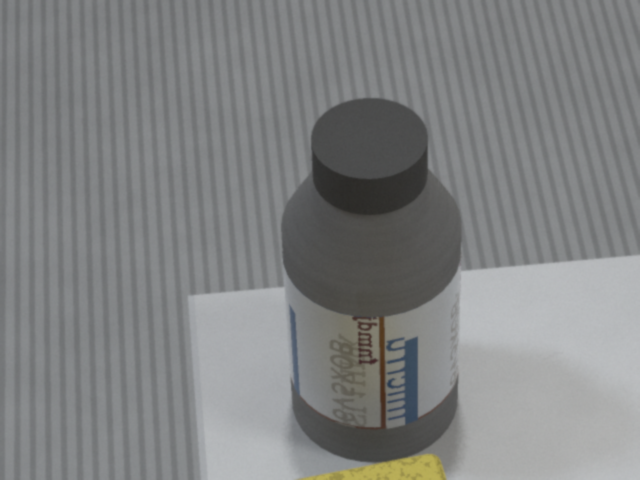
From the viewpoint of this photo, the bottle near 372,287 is 57.7 centimeters away.
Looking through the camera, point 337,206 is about 57.2 centimeters away.
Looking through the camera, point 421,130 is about 57.3 centimeters away.
